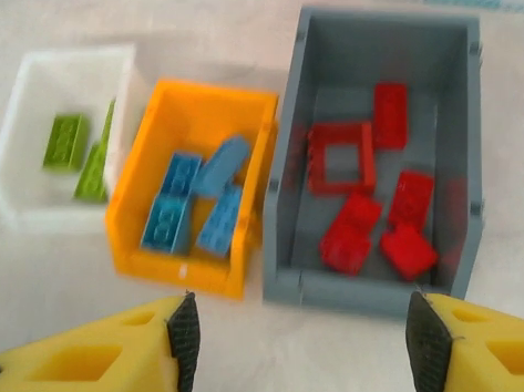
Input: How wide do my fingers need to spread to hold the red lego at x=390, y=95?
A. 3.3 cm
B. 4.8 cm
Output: A.
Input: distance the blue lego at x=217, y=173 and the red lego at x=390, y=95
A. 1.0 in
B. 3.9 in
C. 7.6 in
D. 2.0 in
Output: C.
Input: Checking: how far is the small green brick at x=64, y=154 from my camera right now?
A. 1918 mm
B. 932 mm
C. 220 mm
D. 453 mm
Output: D.
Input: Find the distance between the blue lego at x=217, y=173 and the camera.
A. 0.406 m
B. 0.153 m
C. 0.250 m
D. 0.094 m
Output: A.
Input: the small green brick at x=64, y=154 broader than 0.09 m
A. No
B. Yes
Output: A.
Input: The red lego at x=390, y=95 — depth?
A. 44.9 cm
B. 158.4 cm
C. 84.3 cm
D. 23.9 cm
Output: A.
